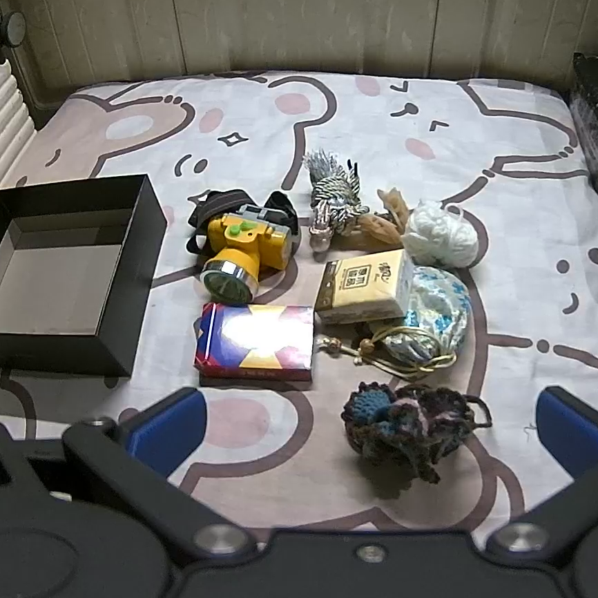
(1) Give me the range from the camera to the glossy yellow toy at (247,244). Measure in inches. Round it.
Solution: The camera is 17 in from the glossy yellow toy at (247,244).
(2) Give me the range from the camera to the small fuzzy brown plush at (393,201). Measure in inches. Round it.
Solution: The camera is 18 in from the small fuzzy brown plush at (393,201).
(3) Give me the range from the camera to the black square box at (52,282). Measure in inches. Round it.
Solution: The camera is 18 in from the black square box at (52,282).
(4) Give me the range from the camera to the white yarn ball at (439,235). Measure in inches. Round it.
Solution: The camera is 17 in from the white yarn ball at (439,235).
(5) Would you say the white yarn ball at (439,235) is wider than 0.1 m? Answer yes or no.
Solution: No.
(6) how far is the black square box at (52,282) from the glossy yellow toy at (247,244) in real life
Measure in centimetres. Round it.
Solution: I'd say 22 cm.
